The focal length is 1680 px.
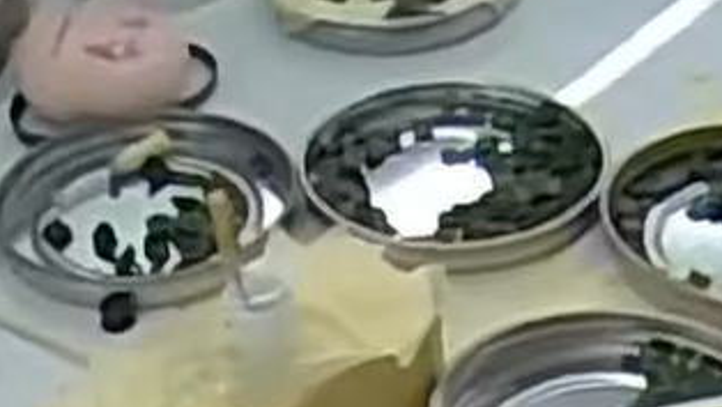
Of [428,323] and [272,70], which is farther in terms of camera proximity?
[272,70]

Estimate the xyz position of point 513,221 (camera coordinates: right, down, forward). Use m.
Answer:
(0.039, 0.005, 0.441)

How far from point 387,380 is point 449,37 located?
18.8 centimetres

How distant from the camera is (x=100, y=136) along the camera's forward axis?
1.544 ft

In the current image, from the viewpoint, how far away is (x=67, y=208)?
453 mm

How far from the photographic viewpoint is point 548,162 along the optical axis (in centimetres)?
45.7

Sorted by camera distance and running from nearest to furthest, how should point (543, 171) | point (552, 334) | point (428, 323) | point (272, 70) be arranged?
point (428, 323) → point (552, 334) → point (543, 171) → point (272, 70)

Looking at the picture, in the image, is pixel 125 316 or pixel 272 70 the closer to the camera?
pixel 125 316

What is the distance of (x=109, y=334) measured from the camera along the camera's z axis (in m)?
0.407

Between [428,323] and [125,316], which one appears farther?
[125,316]

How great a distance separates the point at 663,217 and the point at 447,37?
0.353ft

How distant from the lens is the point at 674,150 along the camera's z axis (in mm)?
450

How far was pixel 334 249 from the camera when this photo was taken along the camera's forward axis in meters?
0.379

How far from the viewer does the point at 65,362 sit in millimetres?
400

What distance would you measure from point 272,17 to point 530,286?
6.22 inches

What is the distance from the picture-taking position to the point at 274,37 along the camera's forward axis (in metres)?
0.522

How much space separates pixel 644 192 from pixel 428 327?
0.115m

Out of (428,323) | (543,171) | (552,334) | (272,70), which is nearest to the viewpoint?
(428,323)

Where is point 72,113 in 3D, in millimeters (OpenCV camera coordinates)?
(-82, -26, 478)

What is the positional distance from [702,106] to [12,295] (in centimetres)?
21.0

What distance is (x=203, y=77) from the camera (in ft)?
1.650

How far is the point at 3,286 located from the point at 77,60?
0.082m

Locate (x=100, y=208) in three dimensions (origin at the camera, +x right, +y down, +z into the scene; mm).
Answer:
(-70, 1, 449)
